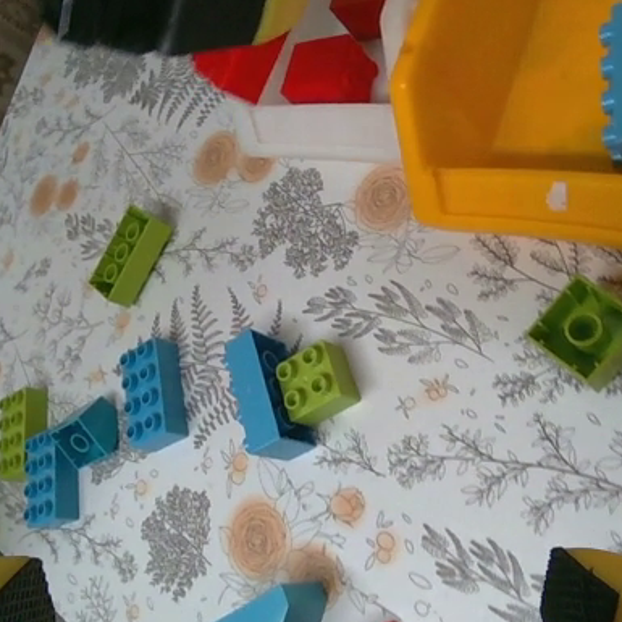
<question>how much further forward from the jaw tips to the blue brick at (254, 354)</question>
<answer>Approx. 0.220 m.</answer>
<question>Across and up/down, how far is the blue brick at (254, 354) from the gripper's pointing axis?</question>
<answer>Left 0.017 m; down 0.070 m.</answer>
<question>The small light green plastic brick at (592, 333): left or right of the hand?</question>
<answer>Right.</answer>
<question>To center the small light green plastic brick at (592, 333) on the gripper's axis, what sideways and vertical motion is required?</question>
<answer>Right 0.116 m; down 0.027 m.</answer>
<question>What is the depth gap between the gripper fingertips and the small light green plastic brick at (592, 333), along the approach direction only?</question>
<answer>Approx. 0.149 m.</answer>
